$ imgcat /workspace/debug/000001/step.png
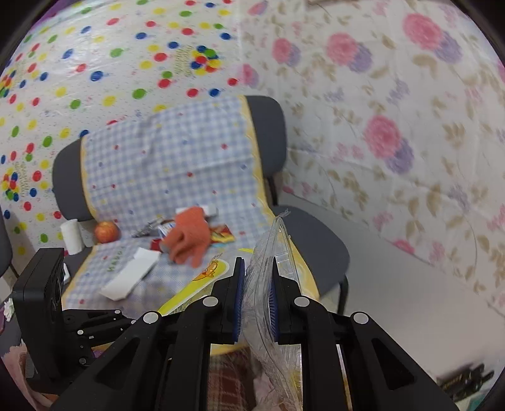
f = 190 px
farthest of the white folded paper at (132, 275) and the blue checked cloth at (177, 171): blue checked cloth
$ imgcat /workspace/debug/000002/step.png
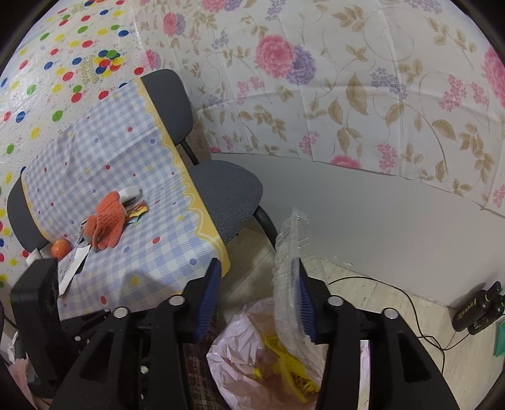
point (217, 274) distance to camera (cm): 10.8
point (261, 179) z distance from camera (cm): 65.3
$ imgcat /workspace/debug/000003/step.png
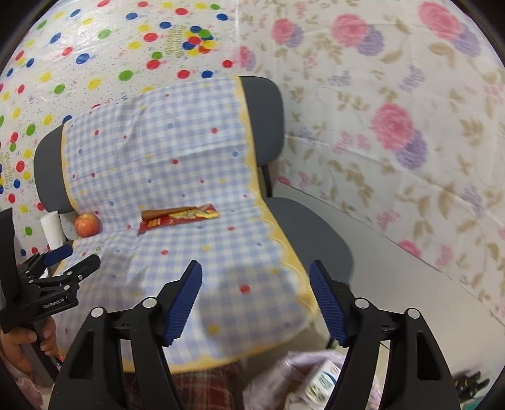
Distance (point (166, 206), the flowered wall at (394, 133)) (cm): 60.5
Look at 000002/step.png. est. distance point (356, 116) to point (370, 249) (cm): 37.9
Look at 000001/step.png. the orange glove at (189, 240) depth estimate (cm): 36.3
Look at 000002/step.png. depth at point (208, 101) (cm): 55.7
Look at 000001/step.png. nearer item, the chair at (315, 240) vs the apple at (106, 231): chair
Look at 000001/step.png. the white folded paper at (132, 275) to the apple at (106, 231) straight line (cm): 25.9
